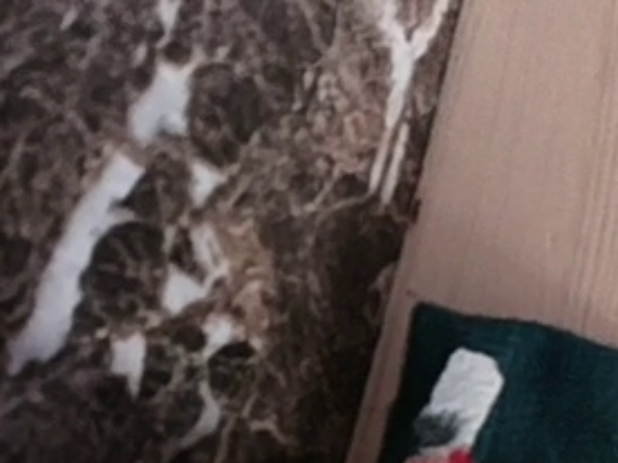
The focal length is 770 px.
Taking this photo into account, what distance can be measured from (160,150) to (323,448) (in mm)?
63

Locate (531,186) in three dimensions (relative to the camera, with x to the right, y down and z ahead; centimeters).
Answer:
(3.9, -0.8, 13.0)

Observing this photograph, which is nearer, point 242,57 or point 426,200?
point 242,57

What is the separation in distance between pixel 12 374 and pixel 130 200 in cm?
2.3

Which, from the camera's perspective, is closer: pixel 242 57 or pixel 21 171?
pixel 21 171

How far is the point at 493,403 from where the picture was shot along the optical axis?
0.104m

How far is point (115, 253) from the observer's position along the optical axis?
0.269ft

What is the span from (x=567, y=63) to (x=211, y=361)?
0.085 m

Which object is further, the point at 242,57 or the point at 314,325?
the point at 314,325

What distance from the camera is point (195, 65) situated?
0.089m

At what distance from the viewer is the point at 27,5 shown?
0.224 ft

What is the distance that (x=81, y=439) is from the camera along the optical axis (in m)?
0.080

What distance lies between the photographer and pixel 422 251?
0.451 feet

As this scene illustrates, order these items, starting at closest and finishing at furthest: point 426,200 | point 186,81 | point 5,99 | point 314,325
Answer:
point 5,99, point 186,81, point 314,325, point 426,200

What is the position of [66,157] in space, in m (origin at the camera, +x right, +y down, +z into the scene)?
(-0.024, -0.008, 0.075)

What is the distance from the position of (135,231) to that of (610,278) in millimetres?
77

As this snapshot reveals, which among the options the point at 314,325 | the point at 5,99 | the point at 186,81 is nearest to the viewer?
the point at 5,99

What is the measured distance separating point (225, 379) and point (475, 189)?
6.0cm

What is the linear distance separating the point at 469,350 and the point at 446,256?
0.032 meters

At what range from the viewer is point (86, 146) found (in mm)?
77

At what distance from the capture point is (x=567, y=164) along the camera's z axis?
128 millimetres

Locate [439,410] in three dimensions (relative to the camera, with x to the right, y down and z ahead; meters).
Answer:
(0.018, 0.024, 0.102)

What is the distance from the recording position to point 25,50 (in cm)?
6.9
